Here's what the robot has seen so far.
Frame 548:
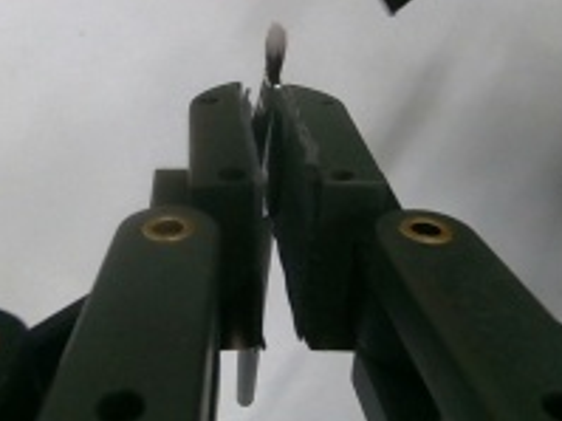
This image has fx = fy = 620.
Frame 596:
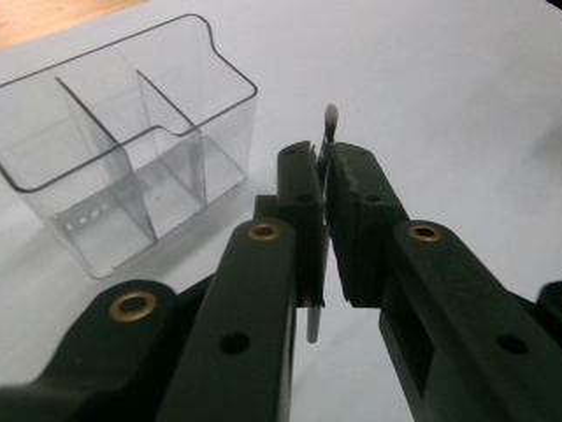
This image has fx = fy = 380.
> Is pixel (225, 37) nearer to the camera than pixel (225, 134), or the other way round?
Pixel (225, 134)
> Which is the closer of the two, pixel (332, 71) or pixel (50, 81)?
Pixel (50, 81)
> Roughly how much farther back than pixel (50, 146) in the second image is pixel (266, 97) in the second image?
12.2 centimetres
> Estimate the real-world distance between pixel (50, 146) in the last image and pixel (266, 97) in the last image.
17.9 centimetres
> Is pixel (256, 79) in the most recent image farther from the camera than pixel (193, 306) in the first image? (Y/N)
Y
